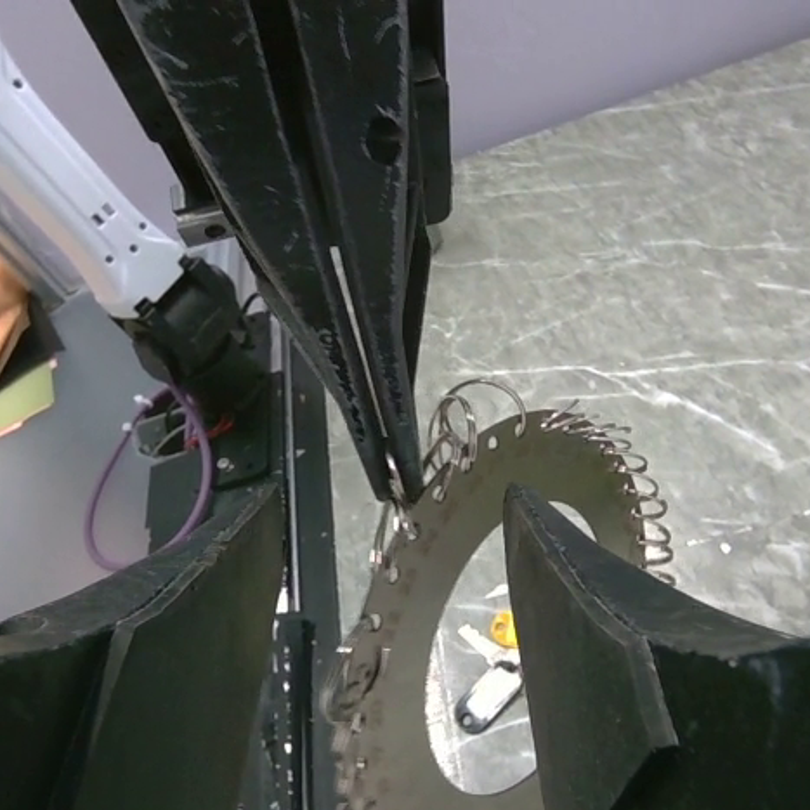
Query: Report the depth value at the yellow-tagged key at pixel <500, 633>.
(1) 430 mm (2) 250 mm (3) 146 mm
Result: 1
Query: Estimate how far the yellow-tagged key at pixel <500, 633> sits to the left or right of the gripper tips.
(1) left by 58 mm (2) right by 58 mm
Result: 2
